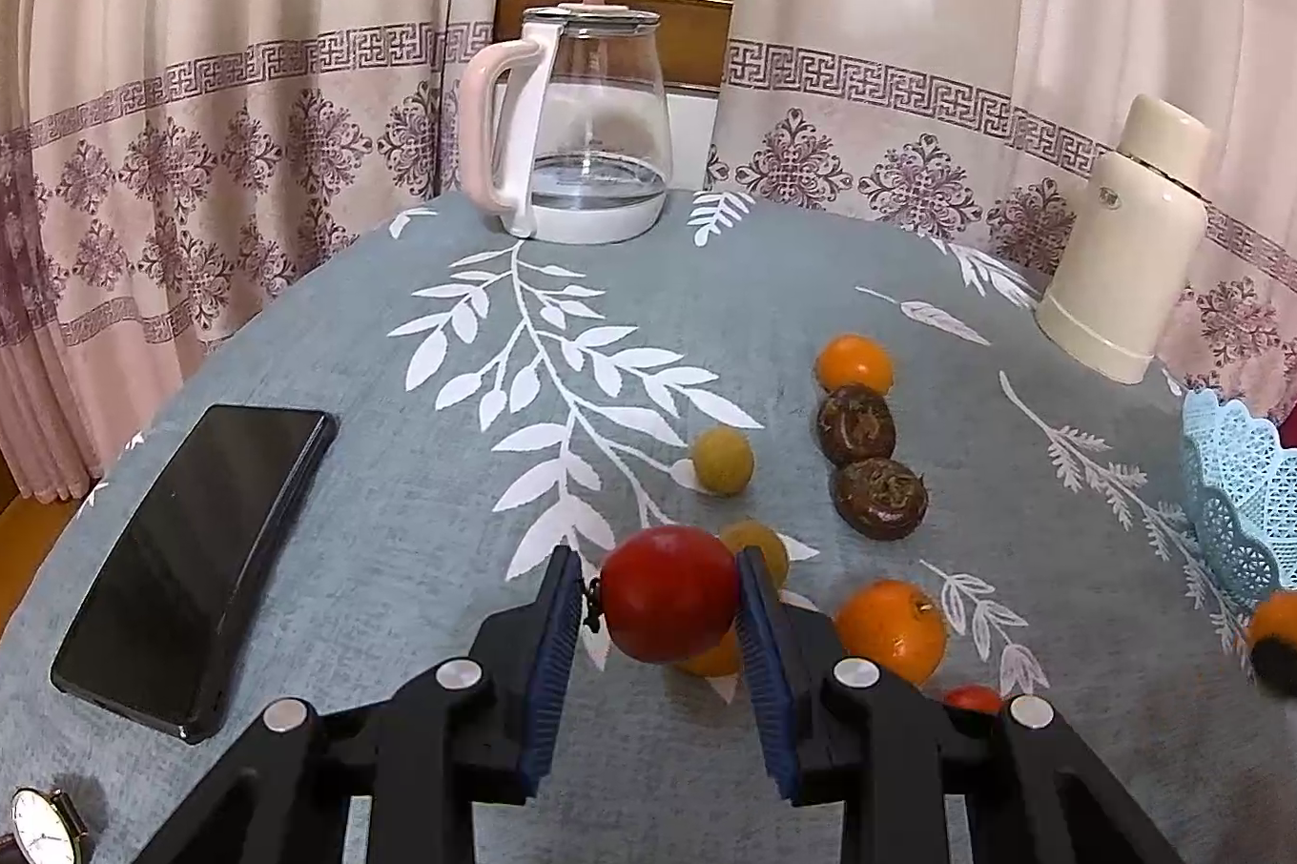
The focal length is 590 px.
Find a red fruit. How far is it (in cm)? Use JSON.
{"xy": [671, 583], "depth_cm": 10.4}
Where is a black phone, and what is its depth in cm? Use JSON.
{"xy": [179, 608], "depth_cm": 14.8}
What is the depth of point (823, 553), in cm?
22.6
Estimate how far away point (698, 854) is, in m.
0.128
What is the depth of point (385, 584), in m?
0.186
